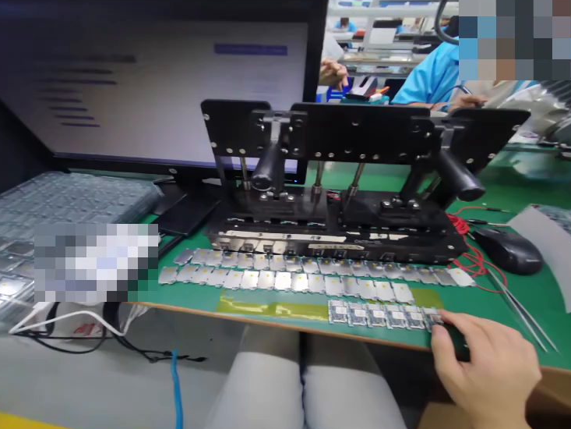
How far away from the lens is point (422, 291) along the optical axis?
0.311 meters

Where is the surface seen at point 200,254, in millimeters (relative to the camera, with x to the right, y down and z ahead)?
(-127, 81, 358)

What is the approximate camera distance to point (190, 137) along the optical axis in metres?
0.361

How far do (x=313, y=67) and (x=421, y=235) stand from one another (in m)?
0.300

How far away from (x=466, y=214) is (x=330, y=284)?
34.5cm

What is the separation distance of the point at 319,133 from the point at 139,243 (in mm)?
334

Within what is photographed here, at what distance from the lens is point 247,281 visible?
0.318 metres

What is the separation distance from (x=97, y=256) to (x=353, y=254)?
359mm

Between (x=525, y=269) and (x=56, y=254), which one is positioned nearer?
(x=56, y=254)

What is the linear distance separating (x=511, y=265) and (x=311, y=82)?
42.0 centimetres

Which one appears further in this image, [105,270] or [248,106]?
[105,270]

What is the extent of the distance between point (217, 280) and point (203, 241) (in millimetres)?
94

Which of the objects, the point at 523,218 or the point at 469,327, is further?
the point at 523,218

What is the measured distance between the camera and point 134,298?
358 millimetres

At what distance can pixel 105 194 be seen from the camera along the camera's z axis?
43.1cm

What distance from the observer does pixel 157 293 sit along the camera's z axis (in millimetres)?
379

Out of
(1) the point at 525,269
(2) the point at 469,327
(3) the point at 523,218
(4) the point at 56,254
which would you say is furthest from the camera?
(3) the point at 523,218

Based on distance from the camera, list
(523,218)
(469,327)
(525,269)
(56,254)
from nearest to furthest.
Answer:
1. (469,327)
2. (56,254)
3. (525,269)
4. (523,218)

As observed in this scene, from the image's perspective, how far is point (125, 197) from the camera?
0.423m

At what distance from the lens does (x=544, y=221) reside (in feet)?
1.205

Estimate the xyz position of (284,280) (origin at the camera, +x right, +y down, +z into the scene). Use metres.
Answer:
(-0.002, 0.118, 0.319)

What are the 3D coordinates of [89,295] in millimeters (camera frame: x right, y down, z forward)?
(-271, 149, 322)

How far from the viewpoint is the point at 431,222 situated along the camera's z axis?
332 millimetres
